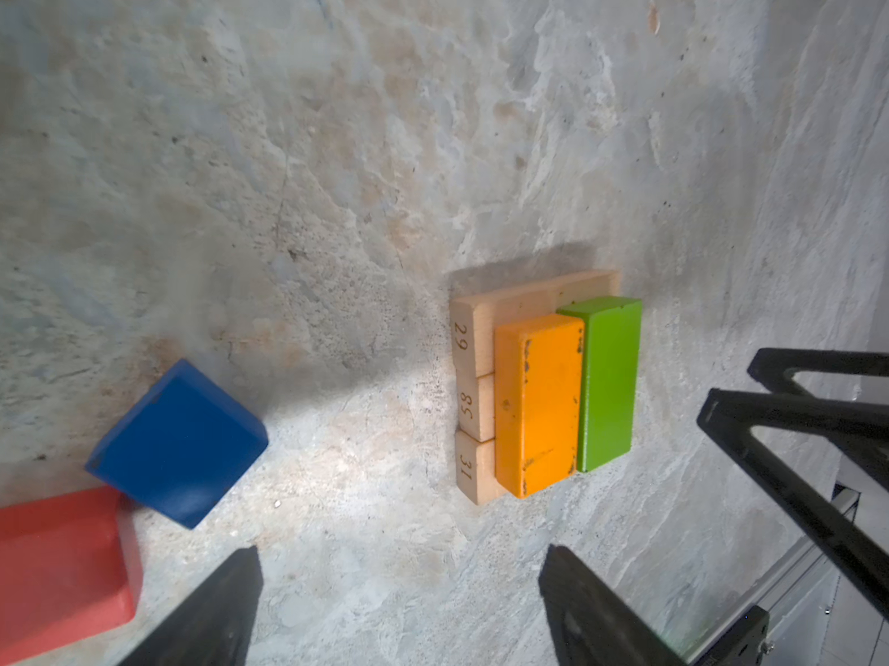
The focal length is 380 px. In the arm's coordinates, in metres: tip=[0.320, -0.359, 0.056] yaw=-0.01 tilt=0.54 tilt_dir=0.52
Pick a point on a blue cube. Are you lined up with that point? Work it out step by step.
Blue cube: pixel (177, 443)
Spot straight below the gripper: (338, 479)
Offset right in the picture ~ -0.045 m
Offset up in the picture ~ 0.029 m
Picture right, in the arm's axes = (cos(yaw), sin(yaw)) = (cos(-0.01), sin(-0.01)) = (1.000, -0.010)
Picture up, in the arm's axes = (-sin(yaw), cos(yaw)) = (0.010, 1.000)
Move = offset right * picture right + offset up * picture up = -0.045 * (1.000, -0.010) + 0.029 * (0.010, 1.000) = (-0.045, 0.029) m
New position = tip + move = (0.320, -0.359) + (-0.045, 0.029) = (0.275, -0.330) m
Length of the move = sqrt((-0.045)**2 + 0.029**2) = 0.054 m
Lined up (within 0.02 m)? 0.054 >= 0.02, so no
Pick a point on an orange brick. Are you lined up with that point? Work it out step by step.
Orange brick: pixel (537, 404)
Spot straight below the gripper: (338, 479)
Offset right in the picture ~ 0.062 m
Offset up in the picture ~ 0.026 m
Picture right, in the arm's axes = (cos(yaw), sin(yaw)) = (cos(-0.01), sin(-0.01)) = (1.000, -0.010)
Picture up, in the arm's axes = (-sin(yaw), cos(yaw)) = (0.010, 1.000)
Move = offset right * picture right + offset up * picture up = 0.062 * (1.000, -0.010) + 0.026 * (0.010, 1.000) = (0.062, 0.025) m
New position = tip + move = (0.320, -0.359) + (0.062, 0.025) = (0.382, -0.334) m
Length of the move = sqrt(0.062**2 + 0.025**2) = 0.067 m
Lined up (within 0.02 m)? 0.067 >= 0.02, so no
